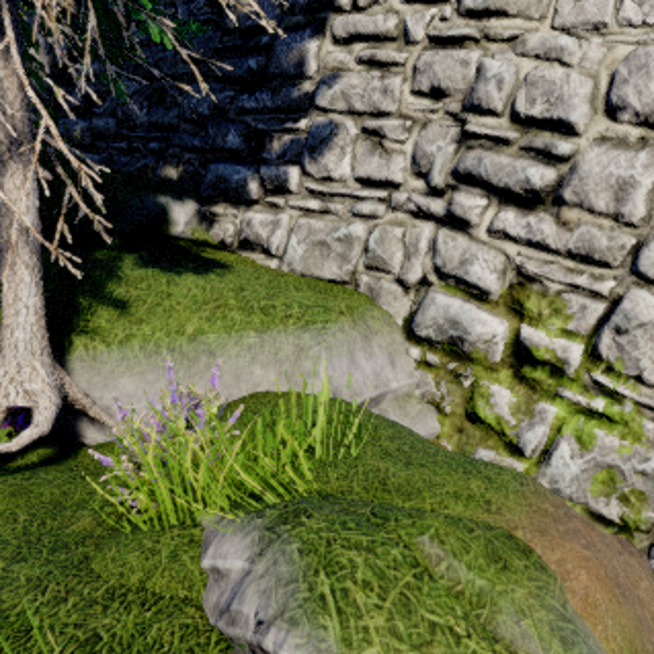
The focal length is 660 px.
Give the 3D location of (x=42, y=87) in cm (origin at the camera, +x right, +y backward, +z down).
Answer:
(-230, -609, -197)

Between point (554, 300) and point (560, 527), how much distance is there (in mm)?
2415

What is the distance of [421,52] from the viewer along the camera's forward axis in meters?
5.98

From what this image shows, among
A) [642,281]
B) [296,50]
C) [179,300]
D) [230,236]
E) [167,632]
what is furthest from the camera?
[230,236]

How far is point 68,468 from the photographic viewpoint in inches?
187

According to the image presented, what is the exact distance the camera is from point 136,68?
8.49 metres

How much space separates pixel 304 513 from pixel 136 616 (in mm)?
773

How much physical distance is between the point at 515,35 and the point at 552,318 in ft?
8.04

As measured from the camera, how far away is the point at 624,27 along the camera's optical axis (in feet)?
16.8

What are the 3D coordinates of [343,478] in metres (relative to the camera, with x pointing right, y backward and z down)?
(0.10, -3.30, 0.78)

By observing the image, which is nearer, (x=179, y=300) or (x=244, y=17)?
(x=179, y=300)

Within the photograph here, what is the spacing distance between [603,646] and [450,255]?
3.55m

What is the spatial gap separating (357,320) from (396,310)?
0.54 meters

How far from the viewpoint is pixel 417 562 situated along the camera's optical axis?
219 cm

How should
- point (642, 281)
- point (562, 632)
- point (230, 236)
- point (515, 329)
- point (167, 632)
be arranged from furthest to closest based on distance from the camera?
1. point (230, 236)
2. point (515, 329)
3. point (642, 281)
4. point (167, 632)
5. point (562, 632)

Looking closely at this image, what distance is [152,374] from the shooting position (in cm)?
519

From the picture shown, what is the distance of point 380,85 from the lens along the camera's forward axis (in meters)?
6.26

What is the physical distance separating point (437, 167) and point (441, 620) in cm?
442

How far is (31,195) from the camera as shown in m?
4.47

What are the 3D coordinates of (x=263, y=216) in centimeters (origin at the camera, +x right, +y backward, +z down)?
(-60, -710, -112)

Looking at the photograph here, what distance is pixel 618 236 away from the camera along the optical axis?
15.3 feet

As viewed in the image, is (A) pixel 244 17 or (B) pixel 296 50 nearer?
(B) pixel 296 50

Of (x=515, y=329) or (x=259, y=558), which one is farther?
(x=515, y=329)
